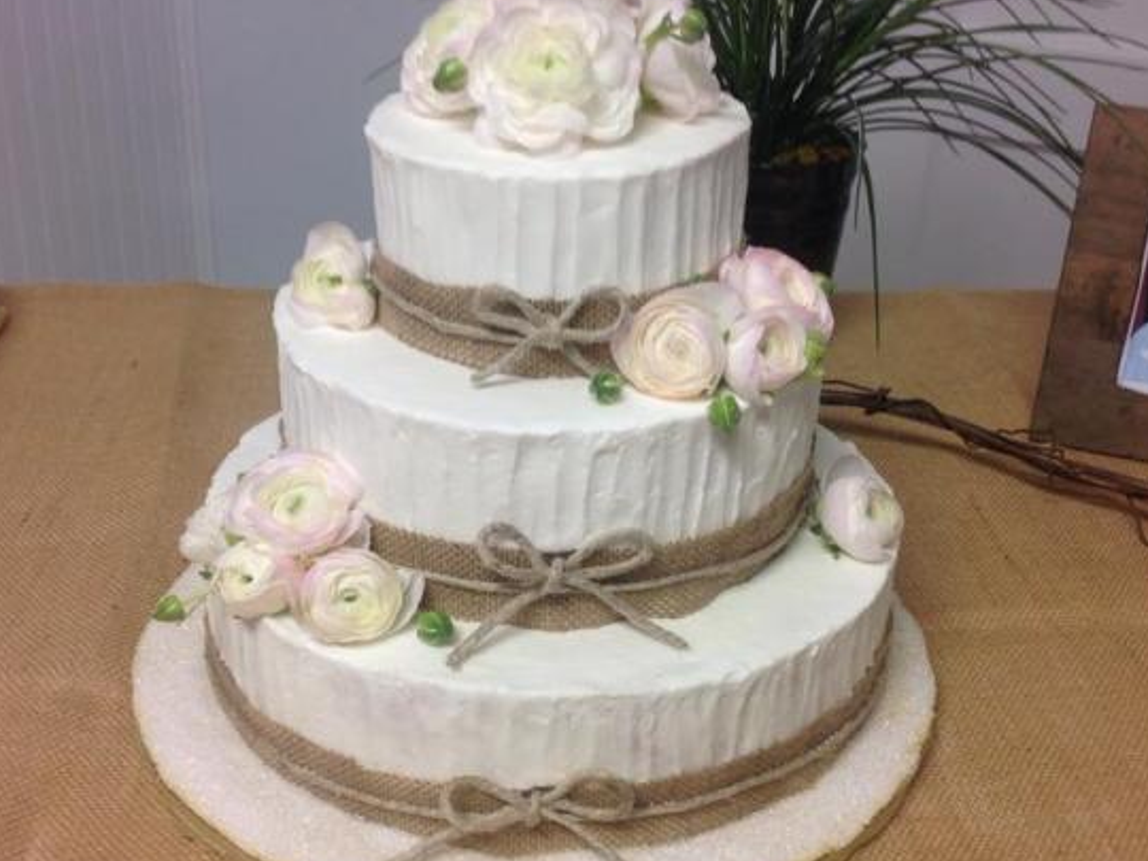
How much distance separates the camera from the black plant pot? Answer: 139.2cm.
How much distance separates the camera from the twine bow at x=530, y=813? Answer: 94.2cm.
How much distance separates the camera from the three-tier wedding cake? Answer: 93.3cm.
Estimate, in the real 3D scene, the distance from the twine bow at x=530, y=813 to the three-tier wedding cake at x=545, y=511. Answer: 12.6cm.
